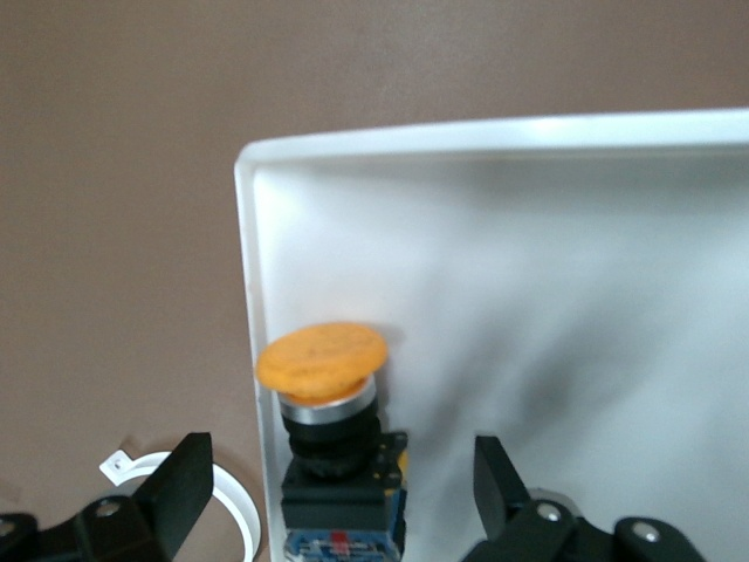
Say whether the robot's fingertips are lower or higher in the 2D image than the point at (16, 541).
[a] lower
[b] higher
[b] higher
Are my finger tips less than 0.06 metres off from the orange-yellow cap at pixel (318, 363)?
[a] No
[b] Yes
[b] Yes
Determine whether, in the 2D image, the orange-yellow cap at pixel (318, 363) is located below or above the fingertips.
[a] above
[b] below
[a] above
